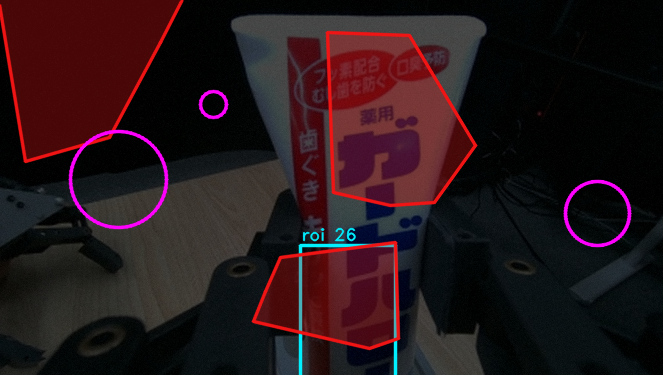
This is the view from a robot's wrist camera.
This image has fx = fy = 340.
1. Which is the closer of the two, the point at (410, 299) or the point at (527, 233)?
point at (410, 299)
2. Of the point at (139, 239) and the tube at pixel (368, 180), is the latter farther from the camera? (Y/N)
N
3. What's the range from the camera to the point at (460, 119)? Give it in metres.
1.61
